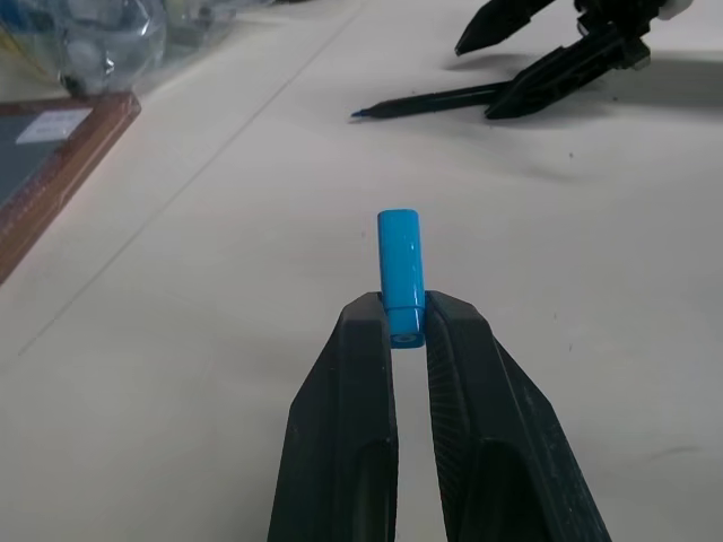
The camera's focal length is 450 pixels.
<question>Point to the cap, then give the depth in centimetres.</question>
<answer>(401, 272), 9.9 cm</answer>
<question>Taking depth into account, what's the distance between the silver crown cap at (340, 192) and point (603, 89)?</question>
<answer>Not in view</answer>
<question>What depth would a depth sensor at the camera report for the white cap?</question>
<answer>Not in this picture</answer>
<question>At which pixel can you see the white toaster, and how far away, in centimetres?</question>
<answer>Not in this picture</answer>
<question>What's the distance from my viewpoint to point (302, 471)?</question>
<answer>Roughly 5.8 cm</answer>
